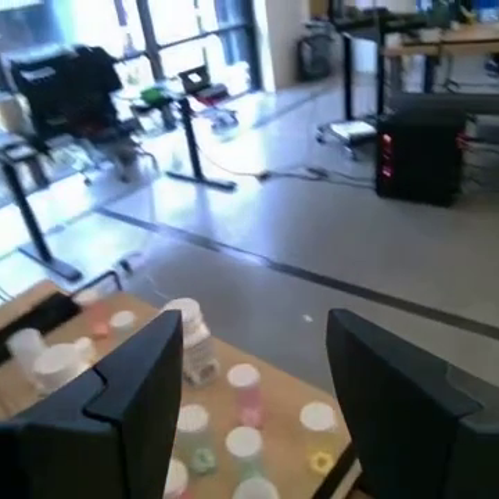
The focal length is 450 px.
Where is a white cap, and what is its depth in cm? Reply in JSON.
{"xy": [316, 415], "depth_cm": 33.9}
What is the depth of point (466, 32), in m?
2.64
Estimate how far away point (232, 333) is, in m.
2.05
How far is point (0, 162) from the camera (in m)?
2.35
